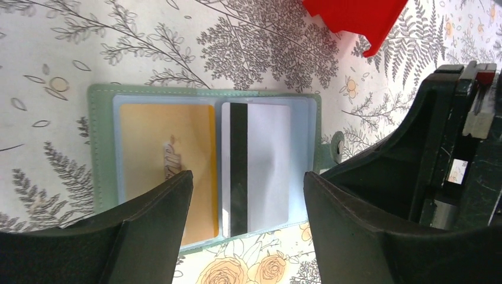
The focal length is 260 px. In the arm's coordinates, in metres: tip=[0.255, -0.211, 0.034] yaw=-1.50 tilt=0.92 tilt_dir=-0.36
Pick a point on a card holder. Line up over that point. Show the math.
Card holder: pixel (239, 136)
Spot straight below the gripper: (234, 171)
Gap right in the picture ≈ 0.004 m
Gap up in the picture ≈ 0.023 m
Picture right, in the arm's axes = (cos(yaw), sin(yaw)) = (cos(-1.50), sin(-1.50)) = (0.071, -0.997)
Picture up, in the arm's axes = (-sin(yaw), cos(yaw)) = (0.997, 0.071)
Move = gap right · picture right + gap up · picture up = 0.004 · (0.071, -0.997) + 0.023 · (0.997, 0.071) = (0.023, -0.002) m
Target = tip + move = (0.255, -0.211) + (0.023, -0.002) = (0.278, -0.213) m
Distance to move = √(0.023² + (-0.002)²) = 0.023 m
Lined up already (within 0.02 m)? 0.023 ≥ 0.02, so no
